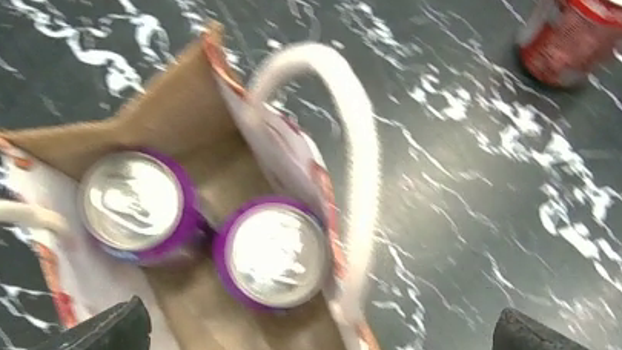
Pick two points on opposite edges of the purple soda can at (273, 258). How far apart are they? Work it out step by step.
Physical size ≈ 6.3 cm
Endpoints: (254, 200), (290, 307)
Size in the image = √((290 - 254)² + (307 - 200)²) = 113 px
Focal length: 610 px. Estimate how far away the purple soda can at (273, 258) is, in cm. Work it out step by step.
Distance = focal length × physical size / size in the image = 610 × 6.3 / 113 = 34.0 cm
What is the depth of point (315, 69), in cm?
21.8
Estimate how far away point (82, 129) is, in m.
0.30
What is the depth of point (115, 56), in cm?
46.5
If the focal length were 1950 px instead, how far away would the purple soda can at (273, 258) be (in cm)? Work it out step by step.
Distance = focal length × physical size / size in the image = 1950 × 6.3 / 113 = 108.7 cm
